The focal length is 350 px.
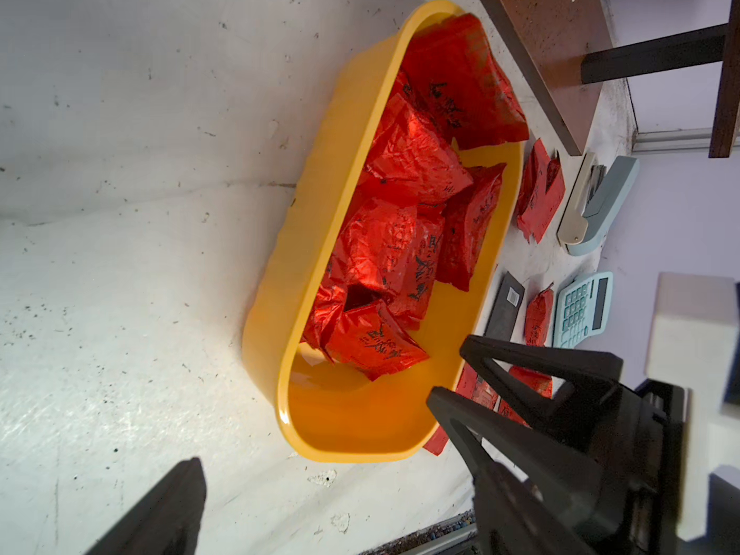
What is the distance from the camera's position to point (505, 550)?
0.084 m

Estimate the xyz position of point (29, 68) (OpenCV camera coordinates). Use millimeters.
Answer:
(-131, -75, 127)

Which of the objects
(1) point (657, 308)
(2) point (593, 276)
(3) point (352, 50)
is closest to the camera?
(1) point (657, 308)

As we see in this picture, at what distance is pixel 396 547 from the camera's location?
1.288 feet

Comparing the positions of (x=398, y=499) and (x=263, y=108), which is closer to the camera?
(x=263, y=108)

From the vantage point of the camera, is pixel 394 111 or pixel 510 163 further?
pixel 510 163

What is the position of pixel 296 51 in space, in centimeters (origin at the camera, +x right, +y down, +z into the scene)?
(-4.4, -12.3, 20.5)

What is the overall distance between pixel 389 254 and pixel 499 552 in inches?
6.31

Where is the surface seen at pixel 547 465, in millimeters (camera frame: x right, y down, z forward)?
(76, 76, 159)

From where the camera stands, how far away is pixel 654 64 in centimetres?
42.2

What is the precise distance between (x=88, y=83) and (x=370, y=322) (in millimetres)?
174

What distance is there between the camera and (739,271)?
661mm

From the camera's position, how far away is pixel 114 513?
17.5cm

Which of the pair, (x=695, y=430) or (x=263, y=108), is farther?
(x=263, y=108)

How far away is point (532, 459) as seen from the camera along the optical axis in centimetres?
16.2

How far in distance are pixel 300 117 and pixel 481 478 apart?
0.647 ft

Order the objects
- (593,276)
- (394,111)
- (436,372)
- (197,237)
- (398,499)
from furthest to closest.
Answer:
(593,276)
(398,499)
(436,372)
(394,111)
(197,237)

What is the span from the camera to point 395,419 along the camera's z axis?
266mm

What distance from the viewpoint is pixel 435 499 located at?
0.434 m

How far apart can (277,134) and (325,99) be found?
0.042 m

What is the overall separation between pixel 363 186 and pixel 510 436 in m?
0.150

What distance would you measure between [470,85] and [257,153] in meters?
0.139

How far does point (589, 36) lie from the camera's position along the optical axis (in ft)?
1.521
